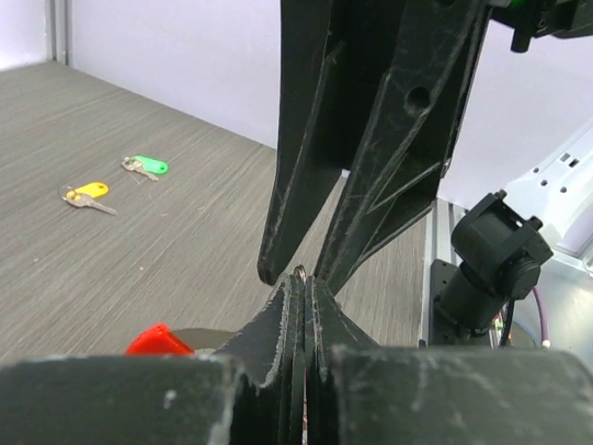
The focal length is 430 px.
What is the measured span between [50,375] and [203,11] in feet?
2.510

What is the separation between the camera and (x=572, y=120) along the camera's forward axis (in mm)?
635

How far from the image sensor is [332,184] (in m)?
0.196

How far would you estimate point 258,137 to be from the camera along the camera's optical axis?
773mm

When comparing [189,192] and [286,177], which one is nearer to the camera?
[286,177]

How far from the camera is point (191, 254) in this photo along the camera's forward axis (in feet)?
1.515

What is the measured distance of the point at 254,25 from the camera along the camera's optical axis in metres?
0.688

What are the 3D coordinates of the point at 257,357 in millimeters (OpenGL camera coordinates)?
(-7, -25, -79)

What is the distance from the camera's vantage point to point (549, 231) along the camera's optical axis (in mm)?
392

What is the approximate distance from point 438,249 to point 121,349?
44.3 cm

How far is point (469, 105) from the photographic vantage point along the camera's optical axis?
2.200 feet

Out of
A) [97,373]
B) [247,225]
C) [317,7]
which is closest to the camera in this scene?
[97,373]

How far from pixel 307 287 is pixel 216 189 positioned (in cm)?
46.7

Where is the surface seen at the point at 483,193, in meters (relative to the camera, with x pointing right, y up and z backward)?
(0.324, 0.050, -0.731)

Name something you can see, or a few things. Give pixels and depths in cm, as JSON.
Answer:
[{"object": "yellow key", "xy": [90, 191], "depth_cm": 49.8}, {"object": "green key", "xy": [148, 167], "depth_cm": 57.2}]

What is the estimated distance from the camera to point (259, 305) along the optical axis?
0.429 metres

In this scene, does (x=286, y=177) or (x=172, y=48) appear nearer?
(x=286, y=177)

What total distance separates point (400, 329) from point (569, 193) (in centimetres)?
21.2
